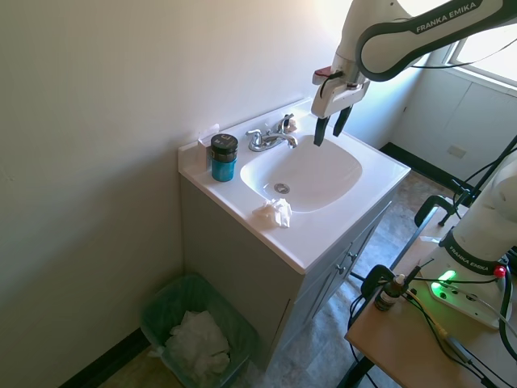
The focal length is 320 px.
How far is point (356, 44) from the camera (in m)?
0.657
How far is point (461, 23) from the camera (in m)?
0.490
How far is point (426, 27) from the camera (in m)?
0.513
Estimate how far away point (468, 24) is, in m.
0.487
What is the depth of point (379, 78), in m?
0.590
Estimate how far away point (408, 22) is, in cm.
52.6
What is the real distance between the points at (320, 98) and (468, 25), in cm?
28.9
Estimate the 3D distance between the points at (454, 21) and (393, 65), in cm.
10.2
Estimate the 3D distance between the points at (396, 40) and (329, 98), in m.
0.183
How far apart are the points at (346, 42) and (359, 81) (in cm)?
8.8
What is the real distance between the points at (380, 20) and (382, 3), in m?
0.029
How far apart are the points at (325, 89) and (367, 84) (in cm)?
17.4
